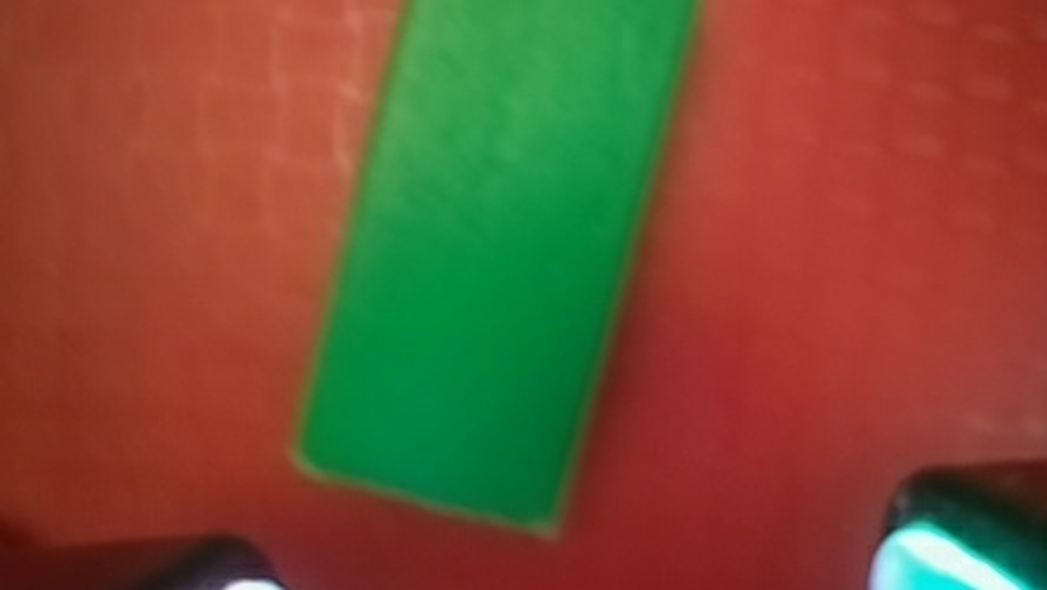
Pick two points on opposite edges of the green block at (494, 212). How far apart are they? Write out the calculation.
Real size ≈ 2.8 cm
Opposite edges: (362, 177), (633, 249)
Apparent size = √((633 - 362)² + (249 - 177)²) = 280 px
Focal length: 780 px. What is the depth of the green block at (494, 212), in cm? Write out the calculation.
Depth = focal length × real size / apparent size = 780 × 2.8 / 280 = 7.8 cm
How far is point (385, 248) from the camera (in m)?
0.078
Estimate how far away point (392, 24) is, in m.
0.092
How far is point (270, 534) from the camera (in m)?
0.095
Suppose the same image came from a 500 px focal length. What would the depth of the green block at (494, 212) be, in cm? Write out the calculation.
Depth = focal length × real size / apparent size = 500 × 2.8 / 280 = 5.0 cm
